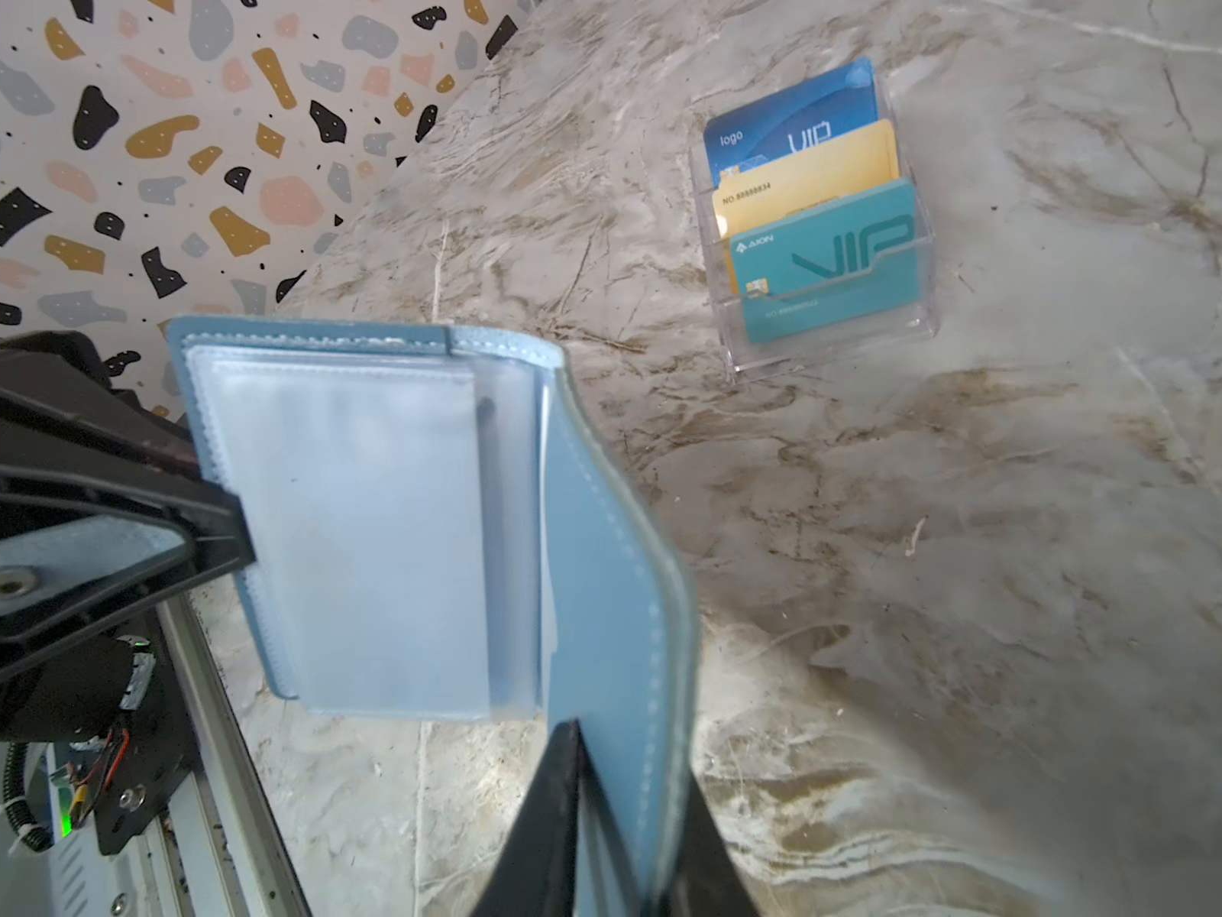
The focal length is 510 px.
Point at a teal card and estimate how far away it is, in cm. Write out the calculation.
Pixel: (819, 246)
Edge pixels: (816, 208), (845, 318)
Apparent size = √((845 − 816)² + (318 − 208)²) = 114 px
Actual size ≈ 5.4 cm
Distance = focal length × actual size / apparent size = 510 × 5.4 / 114 = 24.2 cm
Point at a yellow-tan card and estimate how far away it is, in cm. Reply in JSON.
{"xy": [835, 170], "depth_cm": 25.9}
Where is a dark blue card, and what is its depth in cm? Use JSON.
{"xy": [830, 103], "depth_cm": 26.6}
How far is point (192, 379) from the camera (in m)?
0.105
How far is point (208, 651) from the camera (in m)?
0.368
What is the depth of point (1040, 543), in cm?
20.5
